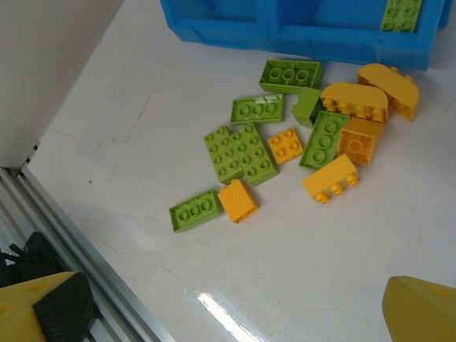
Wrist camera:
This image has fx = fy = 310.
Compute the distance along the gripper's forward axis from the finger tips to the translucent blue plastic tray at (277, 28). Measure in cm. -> 28.1 cm.
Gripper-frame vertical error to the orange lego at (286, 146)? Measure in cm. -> Down 4.9 cm.
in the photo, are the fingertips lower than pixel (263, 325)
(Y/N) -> N.
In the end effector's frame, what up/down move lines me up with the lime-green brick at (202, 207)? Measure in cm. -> Down 12.2 cm.
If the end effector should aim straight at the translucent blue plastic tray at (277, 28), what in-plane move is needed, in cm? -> Right 4.3 cm, then up 6.7 cm.
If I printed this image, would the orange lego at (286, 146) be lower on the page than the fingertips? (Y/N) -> N.
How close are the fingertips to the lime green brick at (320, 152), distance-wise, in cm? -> 24.5 cm.
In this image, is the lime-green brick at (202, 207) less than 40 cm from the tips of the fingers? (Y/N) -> Y.
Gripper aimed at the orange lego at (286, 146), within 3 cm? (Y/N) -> N.
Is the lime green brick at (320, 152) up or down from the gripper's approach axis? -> Down.
